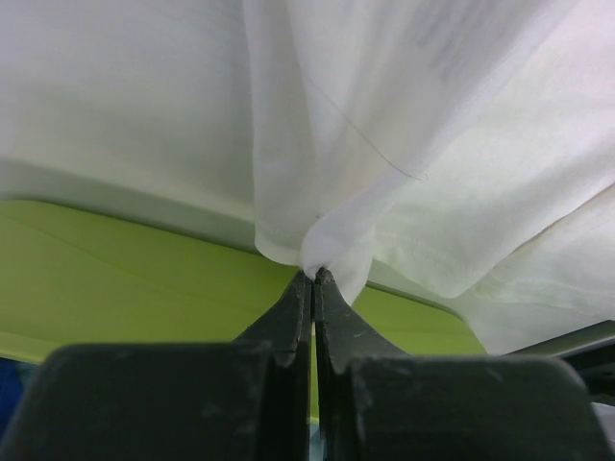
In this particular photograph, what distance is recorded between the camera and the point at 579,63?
101 millimetres

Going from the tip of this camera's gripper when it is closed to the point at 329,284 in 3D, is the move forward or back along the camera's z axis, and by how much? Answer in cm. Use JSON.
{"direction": "back", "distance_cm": 2.6}

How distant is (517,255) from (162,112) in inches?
6.34

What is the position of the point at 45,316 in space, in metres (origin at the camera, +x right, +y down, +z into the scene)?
(-0.102, 0.033, 0.142)

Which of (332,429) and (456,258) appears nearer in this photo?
(332,429)

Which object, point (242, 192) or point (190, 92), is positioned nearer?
point (190, 92)

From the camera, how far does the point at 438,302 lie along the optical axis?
0.711ft

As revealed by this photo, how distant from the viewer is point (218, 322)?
0.16 meters

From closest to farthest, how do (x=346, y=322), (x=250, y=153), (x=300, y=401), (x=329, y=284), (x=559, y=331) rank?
(x=300, y=401), (x=346, y=322), (x=329, y=284), (x=250, y=153), (x=559, y=331)

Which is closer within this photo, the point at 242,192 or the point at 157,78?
the point at 157,78

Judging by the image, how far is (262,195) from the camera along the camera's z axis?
0.494ft

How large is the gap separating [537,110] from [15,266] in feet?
0.67

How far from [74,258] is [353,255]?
123 millimetres

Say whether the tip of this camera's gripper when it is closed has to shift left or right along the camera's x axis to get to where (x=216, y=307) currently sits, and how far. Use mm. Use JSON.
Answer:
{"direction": "left", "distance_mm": 44}

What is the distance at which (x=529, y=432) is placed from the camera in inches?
1.14

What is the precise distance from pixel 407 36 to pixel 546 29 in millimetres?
33

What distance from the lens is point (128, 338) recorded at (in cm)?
14.5

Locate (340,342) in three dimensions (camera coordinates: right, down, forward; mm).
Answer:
(6, 23, 78)

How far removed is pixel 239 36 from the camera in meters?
0.11

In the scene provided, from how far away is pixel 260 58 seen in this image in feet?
0.36

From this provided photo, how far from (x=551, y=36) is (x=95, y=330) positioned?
17.7 cm

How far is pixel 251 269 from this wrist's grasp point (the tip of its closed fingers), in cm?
5.4

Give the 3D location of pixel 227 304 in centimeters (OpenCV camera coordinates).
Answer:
(-3.9, 3.4, 17.1)

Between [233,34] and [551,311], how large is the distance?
21.3cm

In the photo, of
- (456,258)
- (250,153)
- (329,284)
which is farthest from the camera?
(456,258)

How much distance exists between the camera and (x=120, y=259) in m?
0.17

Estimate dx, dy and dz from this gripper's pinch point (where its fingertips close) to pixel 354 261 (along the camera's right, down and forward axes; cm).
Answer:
(1.7, -0.6, 1.3)
